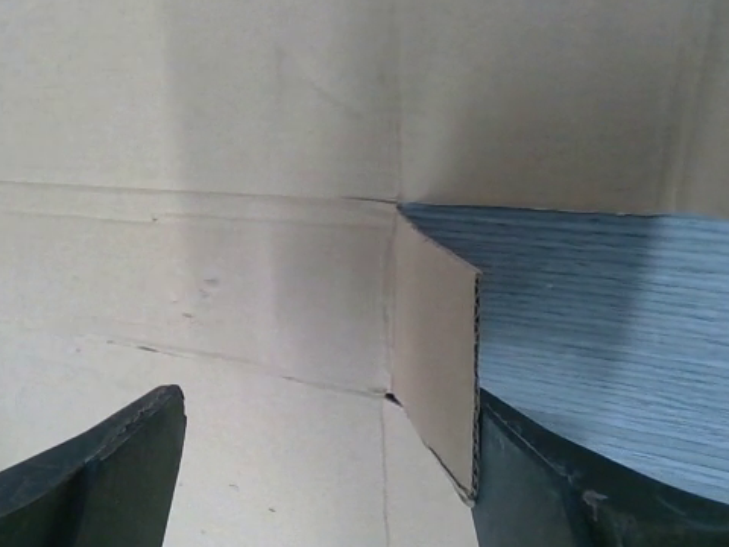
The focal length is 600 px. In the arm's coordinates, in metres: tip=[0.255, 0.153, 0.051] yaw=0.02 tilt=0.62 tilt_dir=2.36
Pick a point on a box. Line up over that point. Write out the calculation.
Box: at (140, 164)
Going straight down, the gripper lands at: (373, 331)
Error right in the image: about -0.082 m
Error up in the image: about 0.044 m
Image right, in the arm's axes = (cos(yaw), sin(yaw)) = (cos(0.02), sin(0.02)) = (1.000, 0.020)
Image up, in the arm's axes = (-sin(yaw), cos(yaw)) = (-0.020, 1.000)
Move = error right * image right + error up * image up = -0.082 * (1.000, 0.020) + 0.044 * (-0.020, 1.000) = (-0.083, 0.042) m
New position = tip + move = (0.255, 0.153) + (-0.083, 0.042) = (0.172, 0.195) m
Length of the move = sqrt((-0.083)^2 + 0.042^2) = 0.093 m
Lined up already (within 0.02 m)? 0.093 >= 0.02, so no
